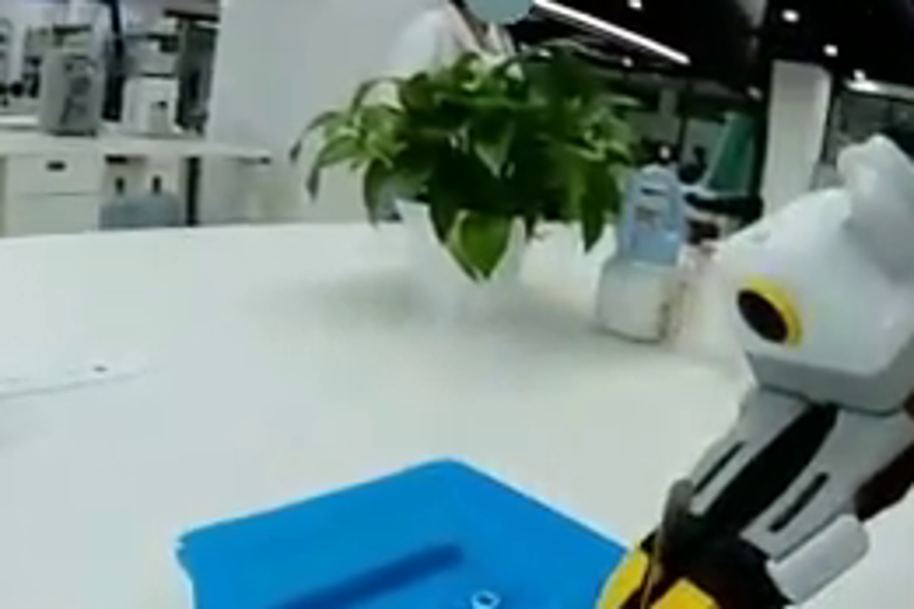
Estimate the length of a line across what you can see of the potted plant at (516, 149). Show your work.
Physical size ≈ 31.2 cm
Endpoints: (365, 202), (616, 115)
Size in the image = √((616 − 365)² + (202 − 115)²) = 266 px
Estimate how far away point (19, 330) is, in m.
0.609
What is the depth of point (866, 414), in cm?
21.7
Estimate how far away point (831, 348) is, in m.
0.213
